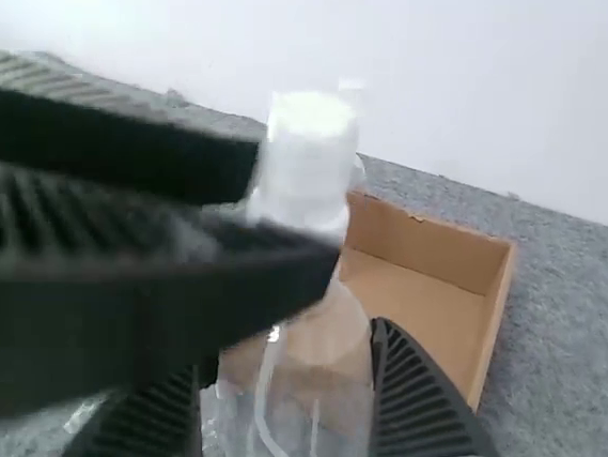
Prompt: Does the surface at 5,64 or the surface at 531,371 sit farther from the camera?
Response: the surface at 531,371

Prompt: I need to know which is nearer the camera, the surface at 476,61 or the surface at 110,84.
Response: the surface at 476,61

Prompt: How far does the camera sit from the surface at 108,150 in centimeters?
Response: 9.3cm

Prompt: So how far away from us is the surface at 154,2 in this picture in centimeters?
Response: 56.3cm

